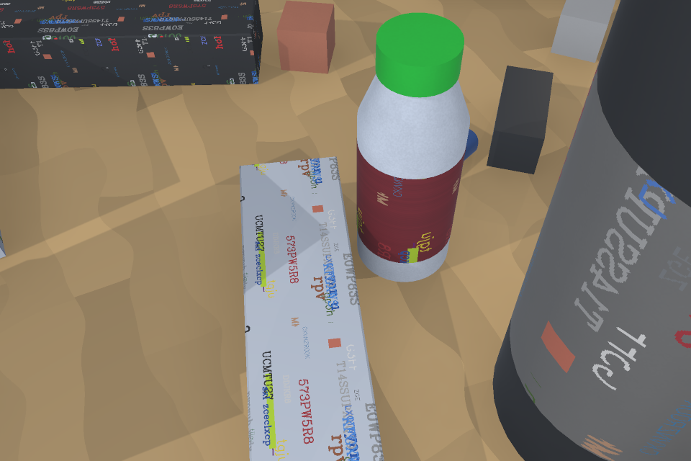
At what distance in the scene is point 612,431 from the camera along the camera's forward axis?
20.7 centimetres

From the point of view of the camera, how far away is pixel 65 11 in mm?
385

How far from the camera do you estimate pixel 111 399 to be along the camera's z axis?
27.9 centimetres

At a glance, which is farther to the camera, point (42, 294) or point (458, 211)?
point (458, 211)

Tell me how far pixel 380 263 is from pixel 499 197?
0.078 m

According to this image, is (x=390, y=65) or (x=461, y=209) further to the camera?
(x=461, y=209)

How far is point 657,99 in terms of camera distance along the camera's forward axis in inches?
5.23

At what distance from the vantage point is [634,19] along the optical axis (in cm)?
13.7

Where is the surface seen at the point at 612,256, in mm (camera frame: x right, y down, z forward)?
(64, 6, 164)

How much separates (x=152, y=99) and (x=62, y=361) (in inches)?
6.52

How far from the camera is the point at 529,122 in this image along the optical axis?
339mm

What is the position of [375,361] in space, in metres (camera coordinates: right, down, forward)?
(0.013, 0.055, 0.288)

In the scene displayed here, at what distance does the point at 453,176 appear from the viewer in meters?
0.267

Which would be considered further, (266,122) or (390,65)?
(266,122)

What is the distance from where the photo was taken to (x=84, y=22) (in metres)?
0.379

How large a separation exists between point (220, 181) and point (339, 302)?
0.397 feet

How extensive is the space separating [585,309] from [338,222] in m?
0.125
